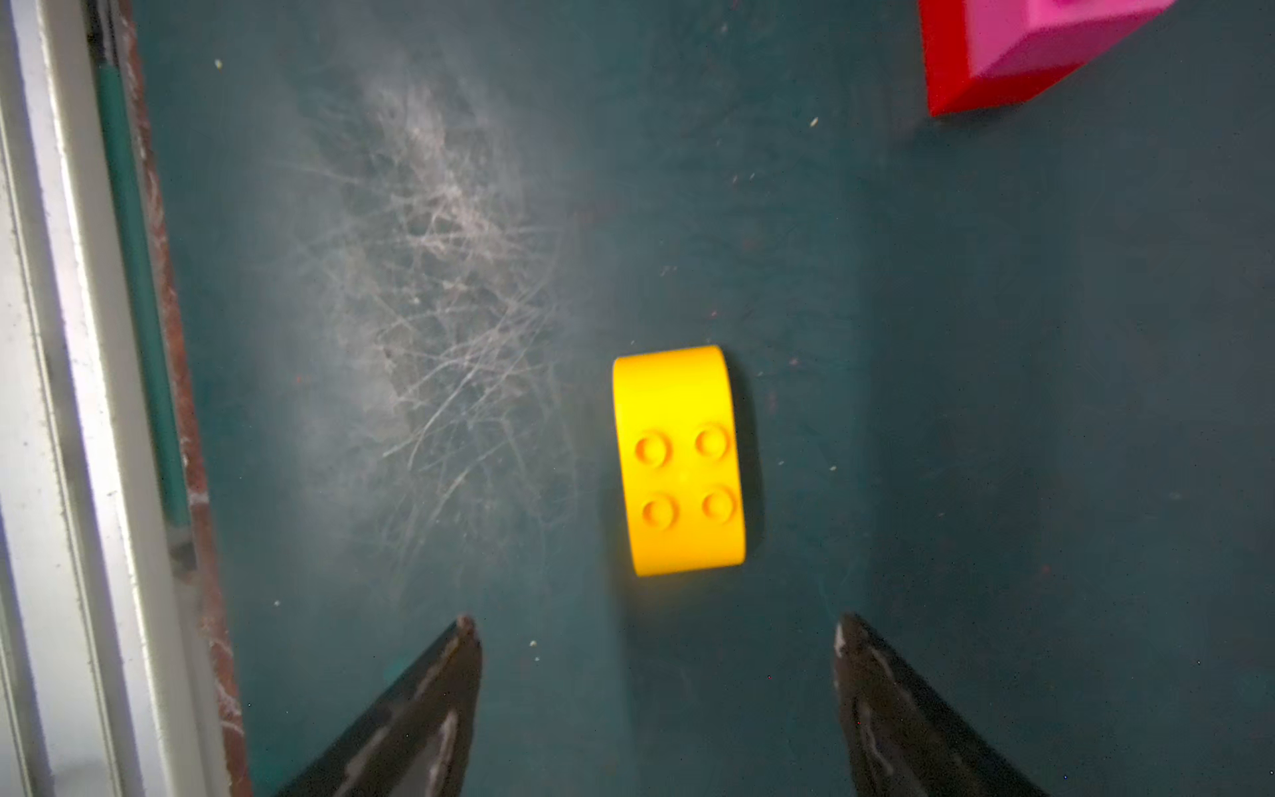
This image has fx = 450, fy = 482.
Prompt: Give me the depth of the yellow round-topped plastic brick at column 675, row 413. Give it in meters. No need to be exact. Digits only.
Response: 0.13

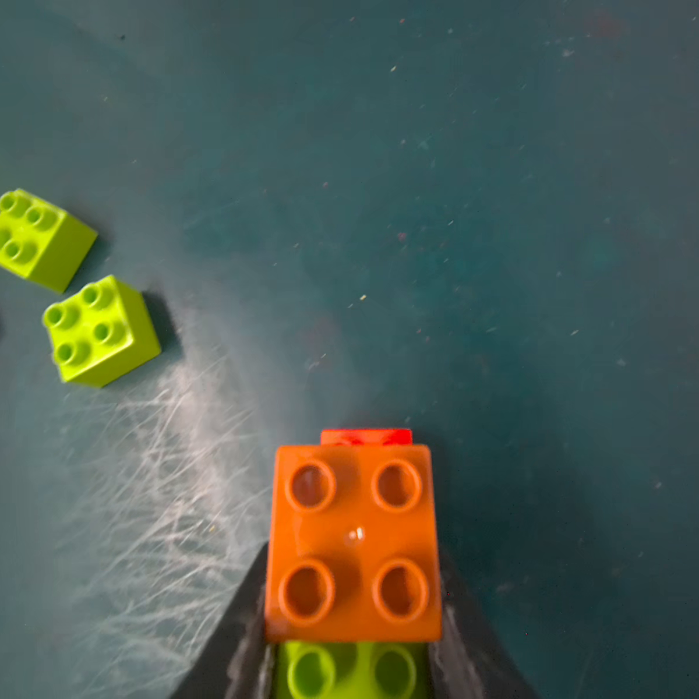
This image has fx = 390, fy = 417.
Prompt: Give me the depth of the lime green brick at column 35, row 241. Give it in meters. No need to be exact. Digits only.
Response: 0.18

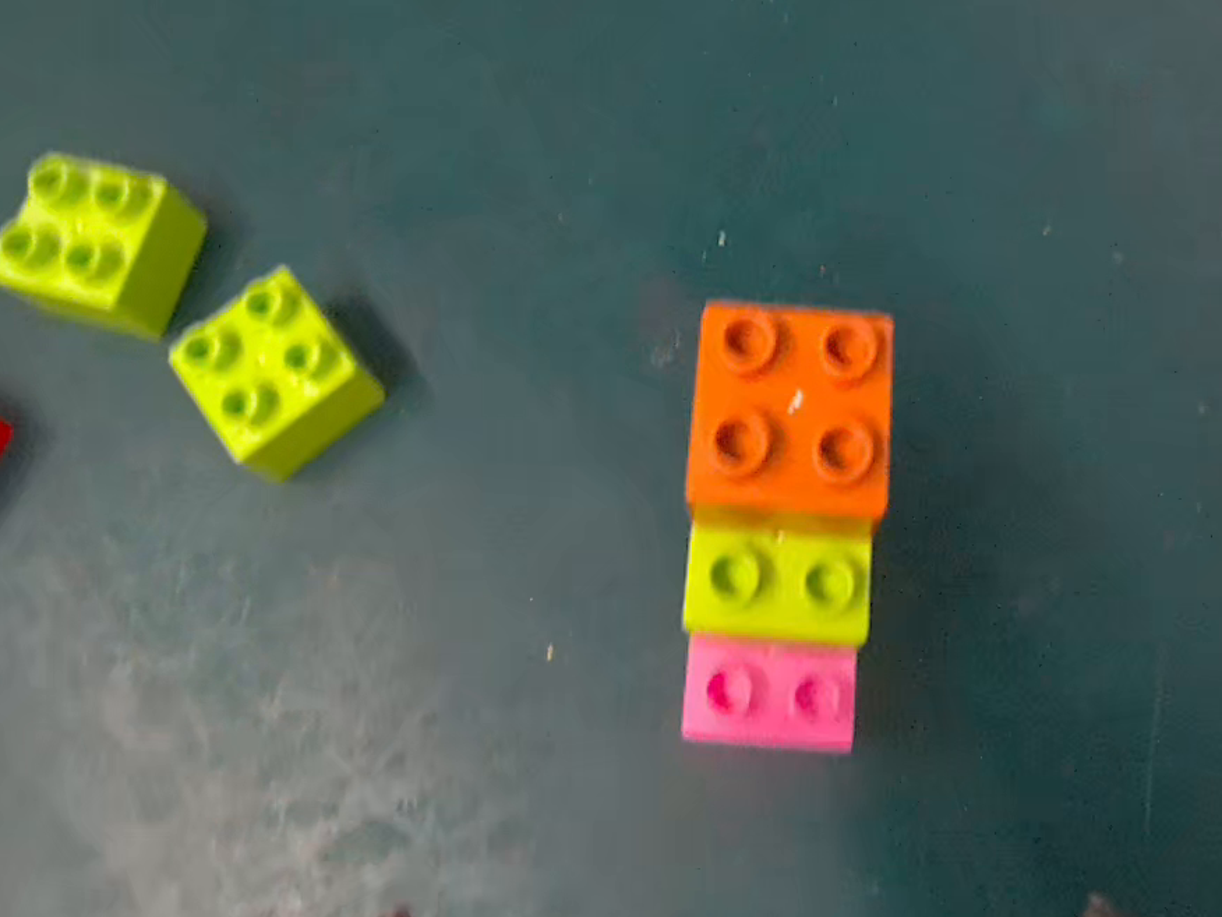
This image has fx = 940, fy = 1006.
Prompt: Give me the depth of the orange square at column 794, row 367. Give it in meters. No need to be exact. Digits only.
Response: 0.16

